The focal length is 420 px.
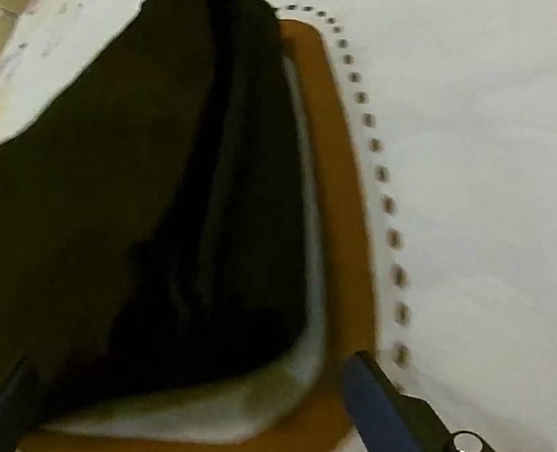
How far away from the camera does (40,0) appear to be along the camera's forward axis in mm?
1176

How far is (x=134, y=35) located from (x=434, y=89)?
5.20 inches

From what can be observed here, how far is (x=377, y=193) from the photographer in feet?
0.466

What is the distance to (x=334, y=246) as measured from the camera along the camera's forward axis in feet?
0.467

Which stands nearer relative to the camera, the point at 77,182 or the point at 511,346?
the point at 511,346

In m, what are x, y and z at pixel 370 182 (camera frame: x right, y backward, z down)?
(0.033, -0.145, -0.015)

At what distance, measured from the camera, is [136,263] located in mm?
99

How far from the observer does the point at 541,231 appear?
0.341 feet

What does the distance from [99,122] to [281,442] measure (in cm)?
14.9

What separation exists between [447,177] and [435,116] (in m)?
0.026

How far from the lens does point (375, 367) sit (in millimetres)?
100

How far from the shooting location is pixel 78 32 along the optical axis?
0.514 metres

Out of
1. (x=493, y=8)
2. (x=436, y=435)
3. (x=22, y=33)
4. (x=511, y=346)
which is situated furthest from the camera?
(x=22, y=33)

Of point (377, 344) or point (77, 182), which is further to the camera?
point (77, 182)

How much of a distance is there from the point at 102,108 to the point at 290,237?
11.4cm

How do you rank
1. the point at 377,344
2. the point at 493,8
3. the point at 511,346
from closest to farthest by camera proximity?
1. the point at 511,346
2. the point at 377,344
3. the point at 493,8

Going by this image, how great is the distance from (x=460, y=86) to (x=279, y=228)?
0.088 meters

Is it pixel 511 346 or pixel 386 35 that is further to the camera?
pixel 386 35

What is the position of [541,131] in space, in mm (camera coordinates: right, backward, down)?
(86, -114, -30)

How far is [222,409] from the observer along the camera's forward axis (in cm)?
13.7

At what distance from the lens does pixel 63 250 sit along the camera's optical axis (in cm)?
15.3

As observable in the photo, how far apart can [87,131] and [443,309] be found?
16.2cm

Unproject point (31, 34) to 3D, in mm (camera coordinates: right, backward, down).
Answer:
(-617, -880, -518)
